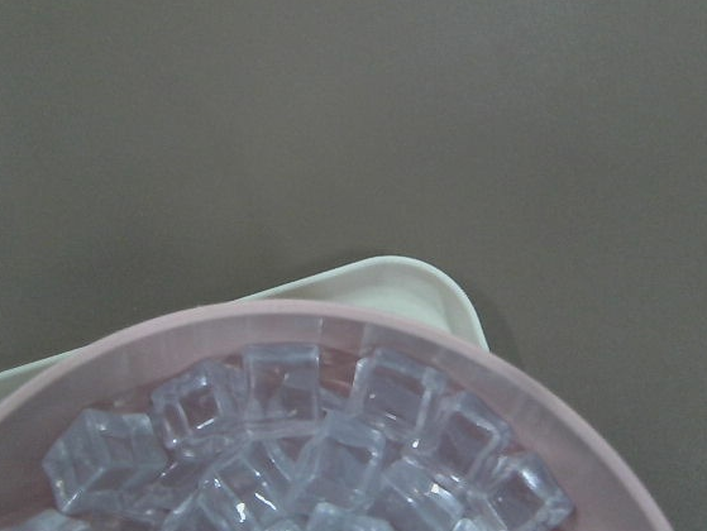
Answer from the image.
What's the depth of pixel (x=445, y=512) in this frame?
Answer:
16.4 cm
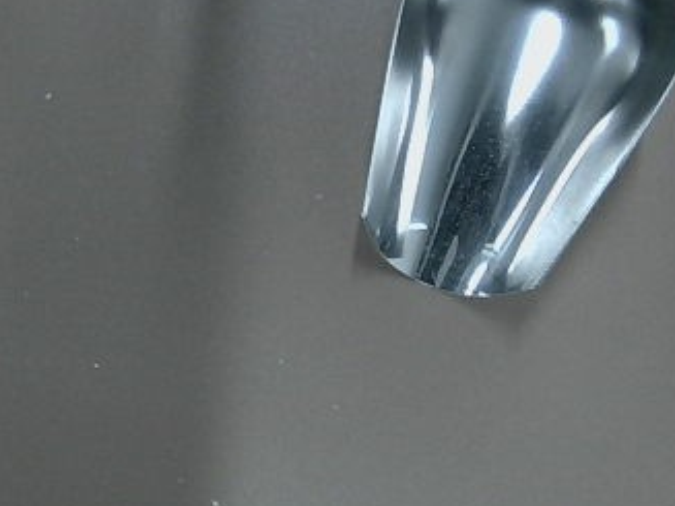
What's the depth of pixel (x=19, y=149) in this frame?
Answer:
36.0 cm
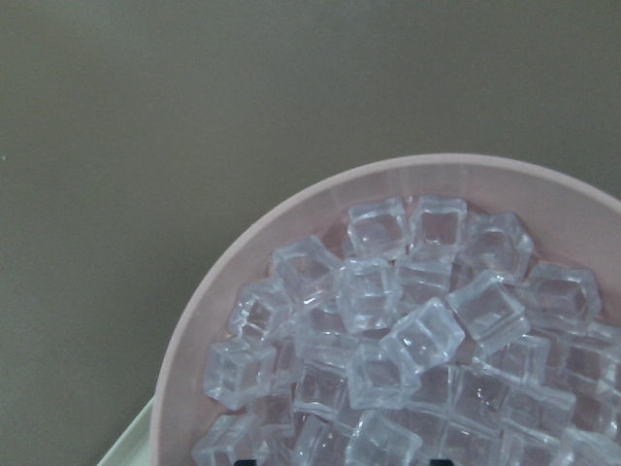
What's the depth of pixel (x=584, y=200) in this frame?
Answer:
14.7 cm
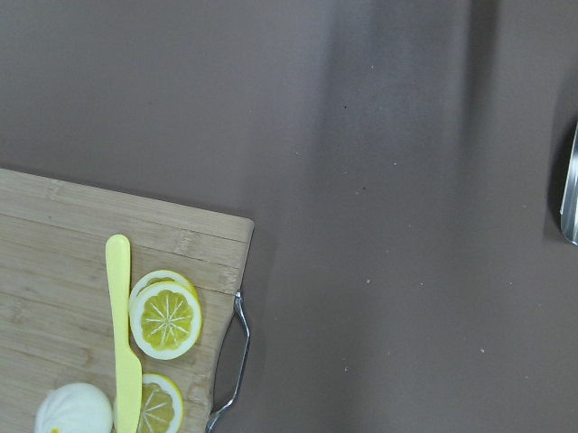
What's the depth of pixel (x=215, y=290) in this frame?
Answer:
34.7 cm
